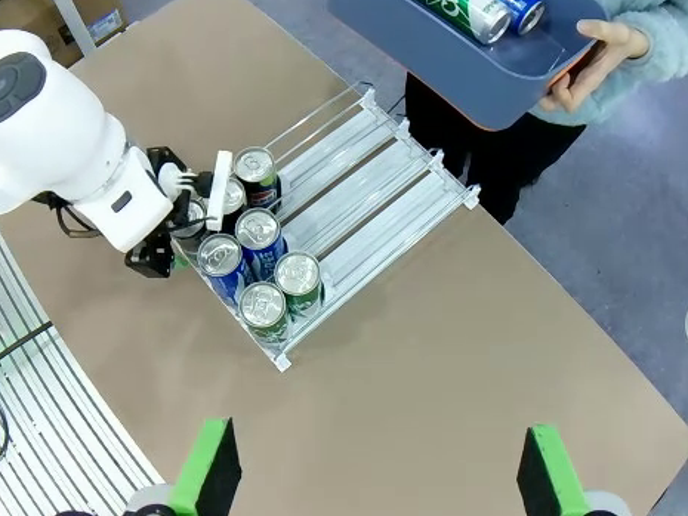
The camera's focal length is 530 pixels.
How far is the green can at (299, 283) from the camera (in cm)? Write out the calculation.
True size ≈ 4.7 cm
Edges: (280, 288), (322, 279)
Size in the image = √((322 − 280)² + (288 − 279)²) = 43 px
Distance from the camera = focal length × true size ÷ size in the image = 530 × 4.7 ÷ 43 = 57.9 cm
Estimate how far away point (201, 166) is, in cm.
77.1
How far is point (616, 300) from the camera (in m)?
1.728
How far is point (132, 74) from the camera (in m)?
0.816
